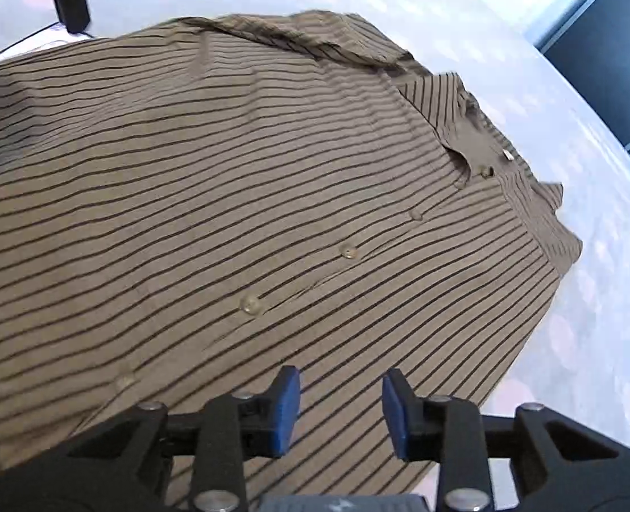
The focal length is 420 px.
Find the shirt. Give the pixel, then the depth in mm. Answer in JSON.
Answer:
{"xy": [179, 207], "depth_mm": 311}

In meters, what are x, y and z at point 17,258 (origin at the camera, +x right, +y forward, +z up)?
(-0.199, 0.234, 0.001)

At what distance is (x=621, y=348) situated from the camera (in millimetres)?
518

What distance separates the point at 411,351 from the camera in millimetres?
339

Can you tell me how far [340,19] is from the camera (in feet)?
1.904

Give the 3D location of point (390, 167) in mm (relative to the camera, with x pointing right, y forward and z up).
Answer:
(80, 450, 96)

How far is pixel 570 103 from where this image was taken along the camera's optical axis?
3.597ft

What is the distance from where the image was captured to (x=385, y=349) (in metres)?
0.329

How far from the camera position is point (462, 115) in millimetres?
578

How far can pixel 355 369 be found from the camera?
307mm

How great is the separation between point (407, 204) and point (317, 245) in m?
0.132

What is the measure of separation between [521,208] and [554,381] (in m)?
0.243

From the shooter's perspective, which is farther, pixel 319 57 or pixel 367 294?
pixel 319 57

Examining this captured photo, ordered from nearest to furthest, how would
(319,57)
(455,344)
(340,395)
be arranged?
1. (340,395)
2. (455,344)
3. (319,57)

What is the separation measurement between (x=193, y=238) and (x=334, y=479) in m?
0.195

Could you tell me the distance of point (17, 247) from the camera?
9.33 inches

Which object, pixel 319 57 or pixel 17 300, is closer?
pixel 17 300

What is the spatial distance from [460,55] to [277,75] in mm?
551
